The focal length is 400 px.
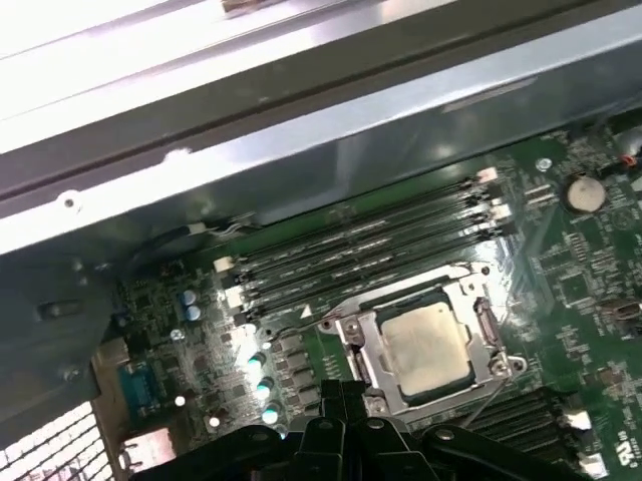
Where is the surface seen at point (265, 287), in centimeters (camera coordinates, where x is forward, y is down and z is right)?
(22.2, 2.3, -3.0)

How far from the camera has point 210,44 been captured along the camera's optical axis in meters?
0.256

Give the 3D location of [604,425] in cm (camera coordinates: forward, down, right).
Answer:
(21.9, 10.0, 15.9)

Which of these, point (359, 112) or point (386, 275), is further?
point (386, 275)

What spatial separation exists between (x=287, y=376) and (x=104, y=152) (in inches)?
6.79

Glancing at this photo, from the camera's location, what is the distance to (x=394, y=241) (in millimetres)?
223

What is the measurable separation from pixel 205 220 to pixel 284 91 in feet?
0.376

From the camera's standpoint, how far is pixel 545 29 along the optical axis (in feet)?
0.253

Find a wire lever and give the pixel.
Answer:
(334,313)

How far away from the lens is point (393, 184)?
0.717ft

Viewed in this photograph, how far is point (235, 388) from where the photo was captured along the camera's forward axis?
222 mm

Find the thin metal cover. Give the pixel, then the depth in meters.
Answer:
[371,342], 0.216 meters

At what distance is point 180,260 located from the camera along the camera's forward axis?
0.740 ft

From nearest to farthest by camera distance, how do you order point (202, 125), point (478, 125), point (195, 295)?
1. point (202, 125)
2. point (478, 125)
3. point (195, 295)

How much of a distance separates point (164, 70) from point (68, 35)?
0.221 feet

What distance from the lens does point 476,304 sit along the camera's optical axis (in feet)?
0.712

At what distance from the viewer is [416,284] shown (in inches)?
8.69

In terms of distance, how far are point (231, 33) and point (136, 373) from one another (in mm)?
216

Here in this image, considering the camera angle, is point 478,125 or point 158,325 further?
point 158,325
